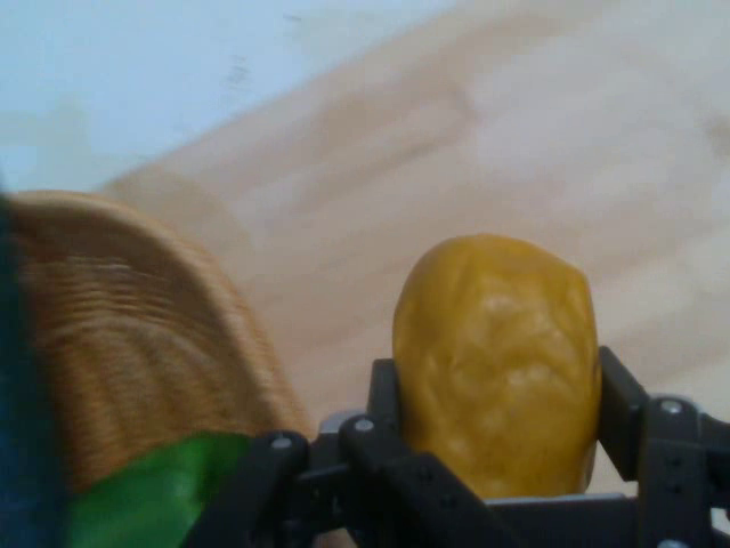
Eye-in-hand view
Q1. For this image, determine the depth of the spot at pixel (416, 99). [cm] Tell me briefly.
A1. Estimated at 35.8 cm.

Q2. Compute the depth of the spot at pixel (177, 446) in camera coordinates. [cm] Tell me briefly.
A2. About 27.1 cm.

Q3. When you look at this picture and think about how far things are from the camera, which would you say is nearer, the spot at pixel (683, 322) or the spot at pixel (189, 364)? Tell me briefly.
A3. That would be the spot at pixel (683, 322).

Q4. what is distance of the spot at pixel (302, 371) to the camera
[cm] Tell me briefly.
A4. About 33.6 cm from the camera.

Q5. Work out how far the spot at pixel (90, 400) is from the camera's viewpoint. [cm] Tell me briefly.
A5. 33.4 cm from the camera.

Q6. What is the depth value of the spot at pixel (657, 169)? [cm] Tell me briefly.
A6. 31.8 cm, roughly.

